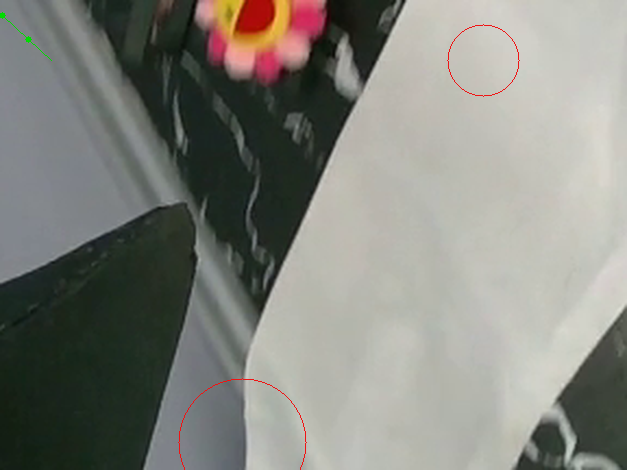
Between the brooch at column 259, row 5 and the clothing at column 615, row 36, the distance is 6.5 inches.
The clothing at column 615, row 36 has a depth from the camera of 13.9 inches.
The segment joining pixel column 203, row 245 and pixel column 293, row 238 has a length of 2.2 inches.
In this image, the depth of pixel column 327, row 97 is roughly 16.6 inches.
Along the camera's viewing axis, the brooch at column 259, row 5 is 15.7 inches out.
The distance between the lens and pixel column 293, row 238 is 17.4 inches.
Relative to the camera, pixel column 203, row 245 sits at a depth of 18.5 inches.
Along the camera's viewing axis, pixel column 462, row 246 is 15.7 inches out.
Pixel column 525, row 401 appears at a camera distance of 15.6 inches.
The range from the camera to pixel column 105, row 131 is 19.6 inches.
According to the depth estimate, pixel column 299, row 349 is 17.3 inches from the camera.
